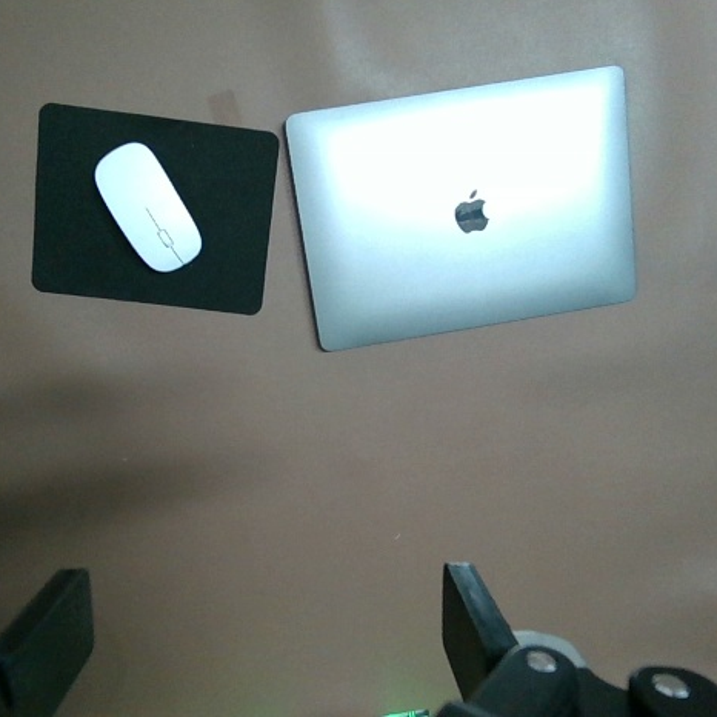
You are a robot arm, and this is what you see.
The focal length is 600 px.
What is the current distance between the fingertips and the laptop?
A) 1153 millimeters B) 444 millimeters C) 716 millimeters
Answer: B)
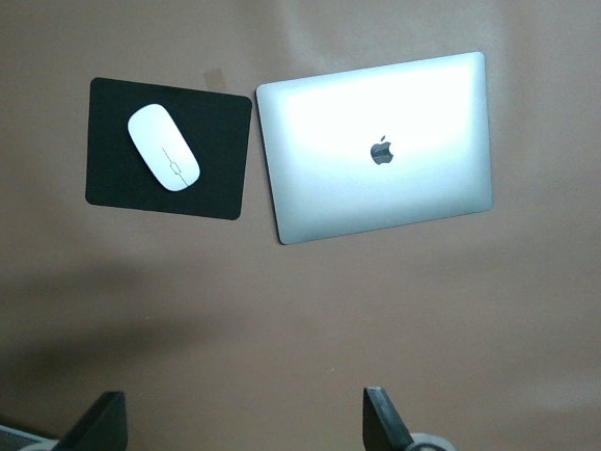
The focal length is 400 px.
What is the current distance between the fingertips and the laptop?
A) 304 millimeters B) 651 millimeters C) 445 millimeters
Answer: C)
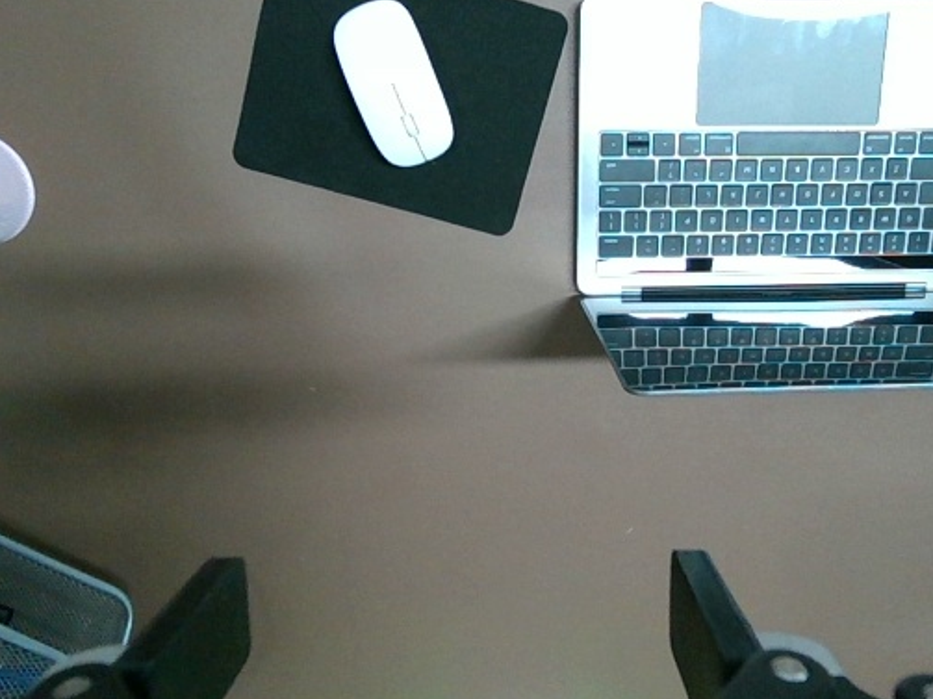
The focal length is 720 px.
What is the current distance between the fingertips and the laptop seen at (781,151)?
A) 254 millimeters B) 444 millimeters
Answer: B)
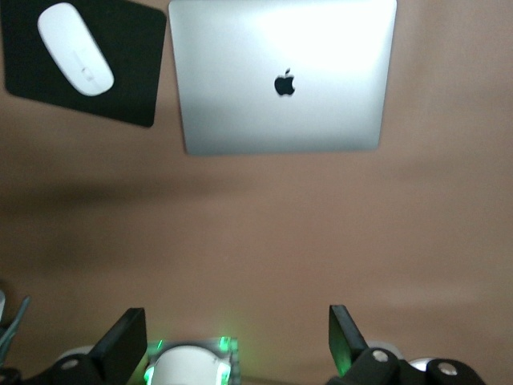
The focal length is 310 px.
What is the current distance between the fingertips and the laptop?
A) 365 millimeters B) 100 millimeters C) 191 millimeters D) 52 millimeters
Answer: A)
